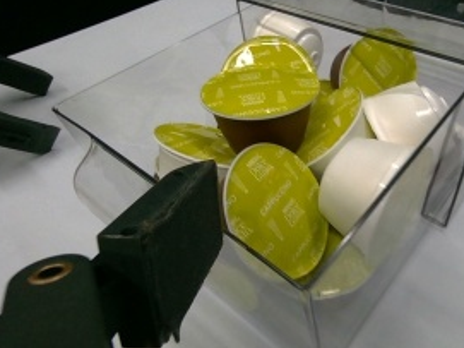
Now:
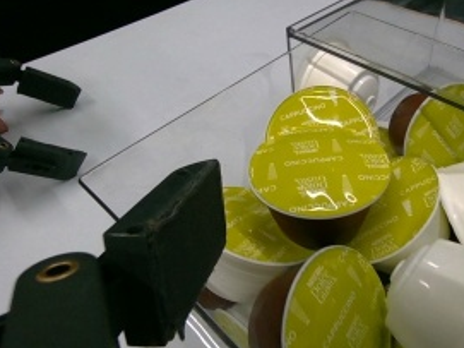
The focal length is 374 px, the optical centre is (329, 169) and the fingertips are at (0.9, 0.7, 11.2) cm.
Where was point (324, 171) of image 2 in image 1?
[263, 89]
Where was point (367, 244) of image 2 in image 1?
[305, 154]
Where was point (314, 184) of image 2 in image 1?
[254, 98]
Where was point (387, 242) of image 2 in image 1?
[320, 148]
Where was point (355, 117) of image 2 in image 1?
[295, 59]
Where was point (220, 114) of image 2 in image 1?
[178, 63]
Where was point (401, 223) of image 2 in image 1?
[331, 133]
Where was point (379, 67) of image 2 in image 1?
[313, 15]
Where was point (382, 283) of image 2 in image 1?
[317, 181]
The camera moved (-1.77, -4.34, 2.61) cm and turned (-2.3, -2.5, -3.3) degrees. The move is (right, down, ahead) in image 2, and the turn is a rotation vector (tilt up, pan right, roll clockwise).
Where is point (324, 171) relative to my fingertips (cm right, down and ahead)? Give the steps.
In image 1: (263, 89)
Lens distortion: small
With the camera's turn undone = (263, 89) rotated by (2.3, 2.5, 3.3) degrees = (284, 71)
Shift in y = 71 - 171 = -100 px
Pixels from centre = 71 - 169 = -98 px
Depth = (focal length * move down - pixels from centre * move ahead) / shift = (374 * (-4.34) - (-98) * 2.61) / (-100) = (-1623.16 - (-255.78)) / (-100) = -1367.38 / (-100) = 13.7 cm
Right of the camera = (x - centre x) * depth / focal length = (324 - 329) * 13.7 / 374 = -0.2 cm
Down from the camera = (y - centre y) * depth / focal length = (171 - 169) * 13.7 / 374 = 0.1 cm
Offset = (right, down, depth) - fingertips = (-0.2, 0.1, 13.7) - (0.9, 0.7, 11.2) = (-1.1, -0.6, 2.5) cm
Between the fingers? no
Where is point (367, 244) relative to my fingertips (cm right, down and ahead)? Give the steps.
In image 1: (305, 154)
Lens distortion: small
With the camera's turn undone = (305, 154) rotated by (2.3, 2.5, 3.3) degrees = (323, 138)
Shift in y = 138 - 244 = -106 px
Pixels from centre = 138 - 169 = -31 px
Depth = (focal length * move down - pixels from centre * move ahead) / shift = (374 * (-4.34) - (-31) * 2.61) / (-106) = (-1623.16 - (-80.91)) / (-106) = -1542.25 / (-106) = 14.5 cm
Right of the camera = (x - centre x) * depth / focal length = (367 - 329) * 14.5 / 374 = 1.5 cm
Down from the camera = (y - centre y) * depth / focal length = (244 - 169) * 14.5 / 374 = 2.9 cm
Offset = (right, down, depth) - fingertips = (1.5, 2.9, 14.5) - (0.9, 0.7, 11.2) = (0.6, 2.2, 3.3) cm
Between the fingers? no
